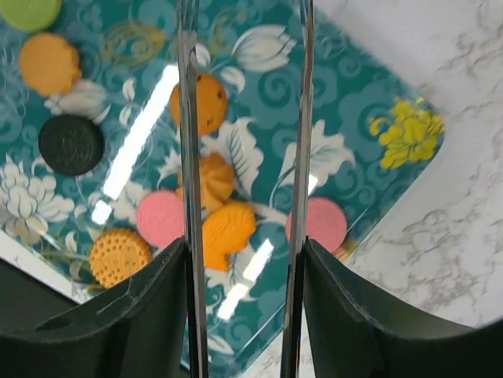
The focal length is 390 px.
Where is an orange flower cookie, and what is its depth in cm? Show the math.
Position in the image: (121, 252)
Edge pixels: (92, 269), (142, 239)
Size in the image = sqrt((142 - 92)**2 + (269 - 239)**2) = 58 px
Actual size ~ 4.6 cm
Depth = focal length * actual size / size in the image = 390 * 4.6 / 58 = 30.9 cm
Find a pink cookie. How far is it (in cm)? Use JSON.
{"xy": [326, 217], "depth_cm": 28.6}
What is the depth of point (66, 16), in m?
0.278
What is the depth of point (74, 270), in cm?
30.6
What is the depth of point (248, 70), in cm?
27.8
